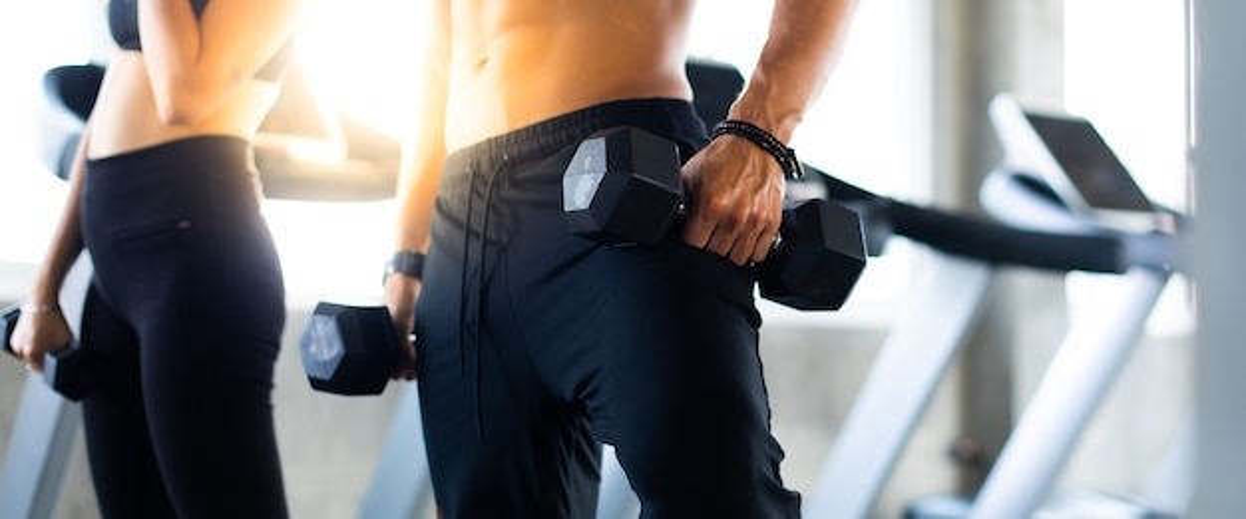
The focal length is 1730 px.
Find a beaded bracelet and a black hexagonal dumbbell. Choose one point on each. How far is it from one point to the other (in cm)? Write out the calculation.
Beaded bracelet: pixel (765, 144), depth ≈ 155.2 cm
Black hexagonal dumbbell: pixel (651, 203), depth ≈ 146.1 cm
Offset in the image plane ≈ 11.7 cm
Depth offset = 155.2 - 146.1 = 9.1 cm
Total distance = sqrt(offset in the image plane^2 + depth offset^2) = sqrt(11.7^2 + 9.1^2) = 14.8 cm
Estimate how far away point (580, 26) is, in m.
1.69
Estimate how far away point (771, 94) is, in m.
1.58
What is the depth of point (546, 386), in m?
1.62
